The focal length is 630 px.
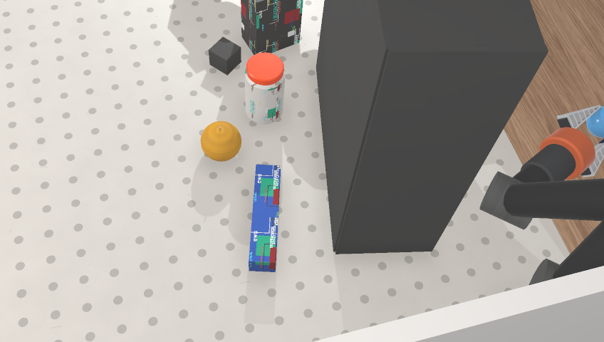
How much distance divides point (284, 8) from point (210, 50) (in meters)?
0.163

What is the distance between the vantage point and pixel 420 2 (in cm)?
67.1

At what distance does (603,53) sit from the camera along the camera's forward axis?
2.583 meters

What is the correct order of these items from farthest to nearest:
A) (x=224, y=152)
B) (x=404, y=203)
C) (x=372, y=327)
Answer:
(x=224, y=152), (x=404, y=203), (x=372, y=327)

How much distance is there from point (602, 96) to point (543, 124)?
30.5cm

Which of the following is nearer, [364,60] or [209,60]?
[364,60]

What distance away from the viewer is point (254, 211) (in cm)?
104.2

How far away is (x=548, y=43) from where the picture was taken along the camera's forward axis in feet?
8.507

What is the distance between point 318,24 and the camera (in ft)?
4.356

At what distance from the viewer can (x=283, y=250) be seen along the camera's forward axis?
3.451ft

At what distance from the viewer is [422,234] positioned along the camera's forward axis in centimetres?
100.6

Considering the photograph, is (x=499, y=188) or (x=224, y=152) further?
(x=224, y=152)

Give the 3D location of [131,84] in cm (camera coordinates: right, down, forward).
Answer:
(-32.9, -16.7, 121.3)

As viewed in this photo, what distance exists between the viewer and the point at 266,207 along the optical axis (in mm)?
1047

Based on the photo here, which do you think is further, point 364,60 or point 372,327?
point 364,60

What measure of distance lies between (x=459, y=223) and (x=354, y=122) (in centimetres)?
37.6

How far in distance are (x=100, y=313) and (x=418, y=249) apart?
0.523 m

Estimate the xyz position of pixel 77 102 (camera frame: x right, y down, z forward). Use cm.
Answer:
(-42.1, -12.8, 118.2)

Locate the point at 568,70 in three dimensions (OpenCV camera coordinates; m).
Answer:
(1.071, -0.405, 2.523)

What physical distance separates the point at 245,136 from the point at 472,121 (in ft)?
1.714

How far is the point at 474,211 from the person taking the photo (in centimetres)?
111.4

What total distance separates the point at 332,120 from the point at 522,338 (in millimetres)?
515

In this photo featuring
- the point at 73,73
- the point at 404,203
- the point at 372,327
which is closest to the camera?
the point at 372,327
